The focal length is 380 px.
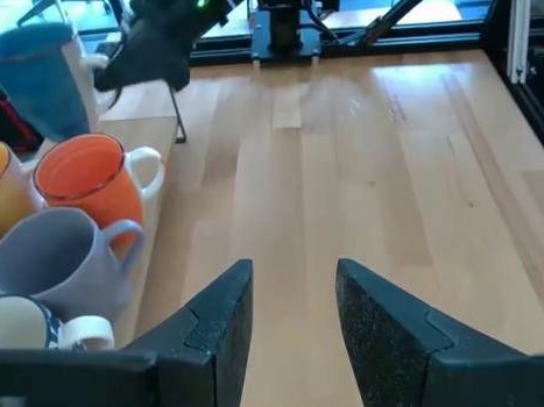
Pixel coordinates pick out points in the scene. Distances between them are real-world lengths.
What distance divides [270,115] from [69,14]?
307.1 centimetres

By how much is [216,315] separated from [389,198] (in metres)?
0.450

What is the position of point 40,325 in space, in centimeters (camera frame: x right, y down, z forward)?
(-15.9, 8.4, 25.1)

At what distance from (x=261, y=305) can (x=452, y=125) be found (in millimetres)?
393

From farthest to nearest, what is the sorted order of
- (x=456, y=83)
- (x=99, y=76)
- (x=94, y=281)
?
1. (x=456, y=83)
2. (x=99, y=76)
3. (x=94, y=281)

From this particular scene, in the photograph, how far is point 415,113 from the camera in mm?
588

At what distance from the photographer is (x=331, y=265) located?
1.420ft

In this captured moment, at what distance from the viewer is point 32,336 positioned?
0.814 ft

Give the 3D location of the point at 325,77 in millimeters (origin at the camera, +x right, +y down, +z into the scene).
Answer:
(93, -221, 666)

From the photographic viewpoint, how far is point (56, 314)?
288 millimetres

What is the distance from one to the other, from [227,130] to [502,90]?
1.452 feet

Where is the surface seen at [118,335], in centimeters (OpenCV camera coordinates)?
(-14.6, 12.6, 35.1)

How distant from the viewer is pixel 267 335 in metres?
0.388

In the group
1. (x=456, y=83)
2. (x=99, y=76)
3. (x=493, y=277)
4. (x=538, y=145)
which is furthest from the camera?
(x=456, y=83)

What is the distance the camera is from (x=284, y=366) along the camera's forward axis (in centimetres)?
36.7

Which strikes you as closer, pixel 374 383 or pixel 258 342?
pixel 374 383

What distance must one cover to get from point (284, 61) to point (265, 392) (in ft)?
1.827

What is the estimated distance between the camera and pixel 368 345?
0.270 feet

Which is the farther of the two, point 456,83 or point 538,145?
point 456,83

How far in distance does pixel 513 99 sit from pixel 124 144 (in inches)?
23.27

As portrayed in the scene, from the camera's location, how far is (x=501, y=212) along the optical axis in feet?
1.524

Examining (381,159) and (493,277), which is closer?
(493,277)

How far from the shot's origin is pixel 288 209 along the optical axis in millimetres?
488
